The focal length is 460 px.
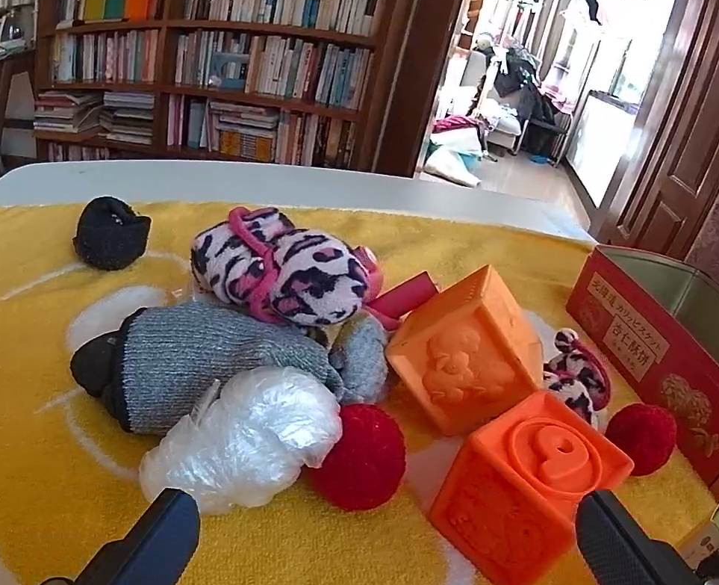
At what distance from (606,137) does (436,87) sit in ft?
9.341

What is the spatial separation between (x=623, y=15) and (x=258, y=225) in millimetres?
3137

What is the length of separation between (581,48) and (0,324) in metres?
4.600

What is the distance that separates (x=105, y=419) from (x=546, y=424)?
19.5 cm

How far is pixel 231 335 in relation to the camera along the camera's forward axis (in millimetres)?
184

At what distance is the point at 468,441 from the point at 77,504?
0.514 ft

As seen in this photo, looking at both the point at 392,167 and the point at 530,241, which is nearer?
the point at 530,241

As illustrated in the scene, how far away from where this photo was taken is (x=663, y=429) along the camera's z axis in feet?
0.630

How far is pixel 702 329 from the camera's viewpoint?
379mm

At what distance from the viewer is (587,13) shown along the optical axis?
8.236 ft

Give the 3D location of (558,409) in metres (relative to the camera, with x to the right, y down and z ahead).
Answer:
(0.082, 0.046, 0.171)

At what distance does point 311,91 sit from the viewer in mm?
1445

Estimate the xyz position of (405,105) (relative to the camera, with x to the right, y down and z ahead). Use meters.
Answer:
(0.153, -0.666, 1.531)

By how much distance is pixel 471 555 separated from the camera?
0.510 feet

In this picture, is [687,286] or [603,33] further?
[603,33]

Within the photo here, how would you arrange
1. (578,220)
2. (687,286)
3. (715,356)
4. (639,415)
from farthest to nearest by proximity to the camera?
(578,220) > (687,286) > (715,356) > (639,415)

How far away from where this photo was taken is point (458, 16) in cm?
134.9

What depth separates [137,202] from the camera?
400mm

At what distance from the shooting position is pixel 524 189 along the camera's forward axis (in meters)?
3.363

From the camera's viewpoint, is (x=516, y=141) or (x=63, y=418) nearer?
(x=63, y=418)

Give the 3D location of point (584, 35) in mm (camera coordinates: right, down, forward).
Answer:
(1872, -2320, 3202)

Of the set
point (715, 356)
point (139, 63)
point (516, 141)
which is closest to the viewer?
point (715, 356)

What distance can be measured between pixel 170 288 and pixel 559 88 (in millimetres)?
4445
